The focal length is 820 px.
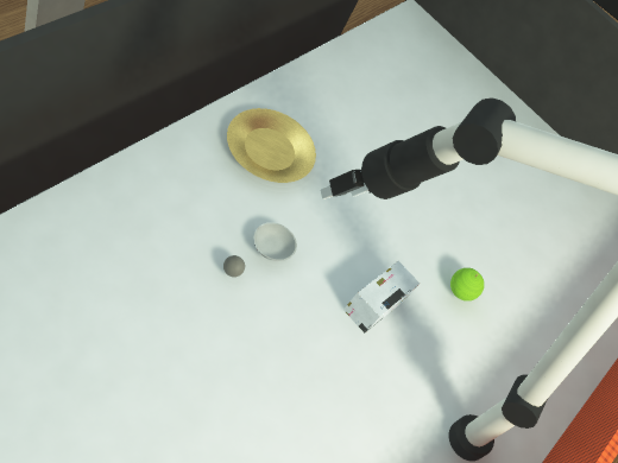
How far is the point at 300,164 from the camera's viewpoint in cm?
168.8

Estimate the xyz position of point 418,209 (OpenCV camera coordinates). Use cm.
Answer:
(23.6, -4.7, 175.3)

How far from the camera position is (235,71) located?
205.0cm

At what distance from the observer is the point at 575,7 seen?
188.2 centimetres

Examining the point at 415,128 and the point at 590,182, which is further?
the point at 415,128

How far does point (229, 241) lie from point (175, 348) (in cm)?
25.1

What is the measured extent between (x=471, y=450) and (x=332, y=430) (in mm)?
253

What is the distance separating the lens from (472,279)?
5.294 feet

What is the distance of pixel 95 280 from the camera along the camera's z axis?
1.393m

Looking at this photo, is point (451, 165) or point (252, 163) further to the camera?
point (252, 163)

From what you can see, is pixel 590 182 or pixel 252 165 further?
pixel 252 165

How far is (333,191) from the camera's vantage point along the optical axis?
120.1cm

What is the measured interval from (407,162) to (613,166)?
0.264 metres

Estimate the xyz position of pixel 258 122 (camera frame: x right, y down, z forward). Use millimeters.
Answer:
(-106, -227, 1713)

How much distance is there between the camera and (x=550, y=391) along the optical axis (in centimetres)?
125.9

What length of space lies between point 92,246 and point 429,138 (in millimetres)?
664

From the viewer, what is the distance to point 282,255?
1552mm
